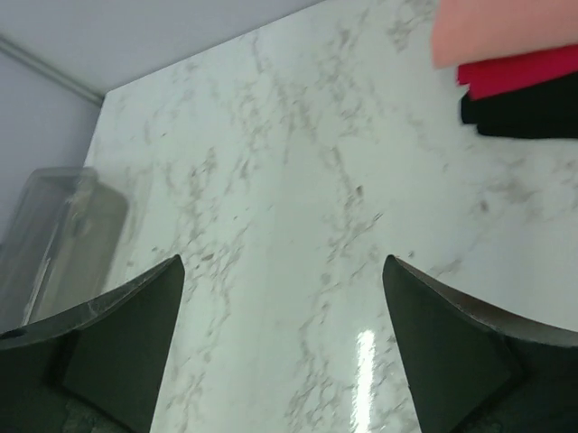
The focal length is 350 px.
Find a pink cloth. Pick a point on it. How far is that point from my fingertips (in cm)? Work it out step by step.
Where the fingertips would meet: pixel (282, 266), depth ≈ 14.9 cm
Pink cloth: pixel (508, 74), depth ≈ 28.4 cm
Ahead = object depth - fingertip depth = 28.4 - 14.9 = 13.5 cm
Right of the fingertips ≈ 18.2 cm
Down from the fingertips ≈ -13.7 cm
Straight-line distance = √(ahead² + right² + down²) = √(13.5² + 18.2² + (-13.7)²) = 26.5 cm
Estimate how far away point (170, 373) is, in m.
0.480
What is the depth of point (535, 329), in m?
0.075
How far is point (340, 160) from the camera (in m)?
0.431
